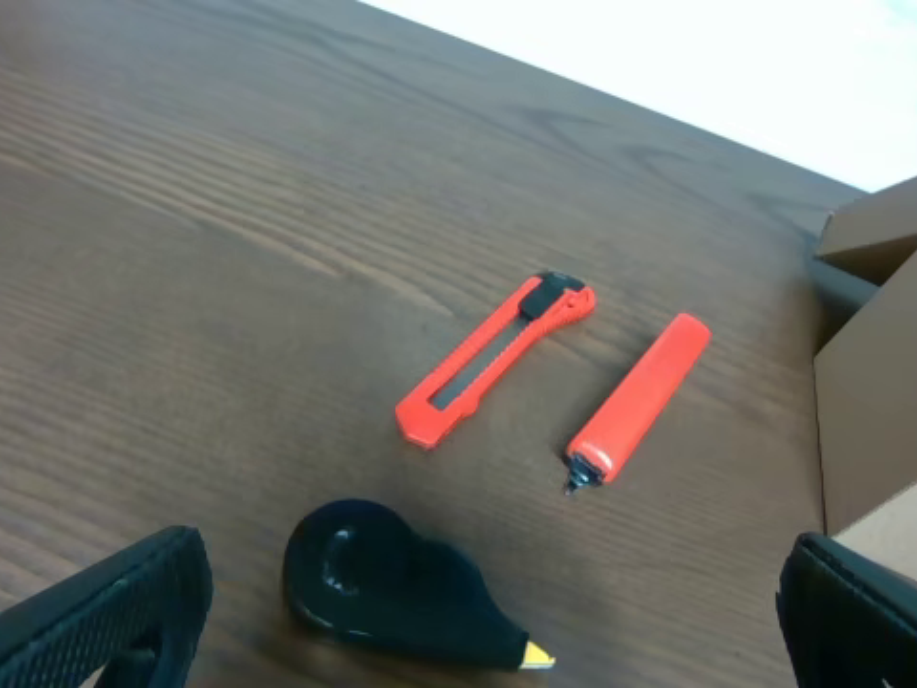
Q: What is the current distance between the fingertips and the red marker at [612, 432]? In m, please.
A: 0.170 metres
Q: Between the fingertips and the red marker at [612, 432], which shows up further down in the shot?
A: The fingertips
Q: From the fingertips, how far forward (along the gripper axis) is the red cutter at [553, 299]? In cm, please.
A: 23.3 centimetres
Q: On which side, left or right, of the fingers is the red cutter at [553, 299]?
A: Right
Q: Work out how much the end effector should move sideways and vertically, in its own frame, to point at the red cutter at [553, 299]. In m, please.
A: Right: 0.032 metres, down: 0.050 metres
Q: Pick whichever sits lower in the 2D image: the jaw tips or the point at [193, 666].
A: The point at [193, 666]
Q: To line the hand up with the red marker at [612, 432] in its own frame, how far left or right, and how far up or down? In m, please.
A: Right: 0.050 metres, down: 0.073 metres
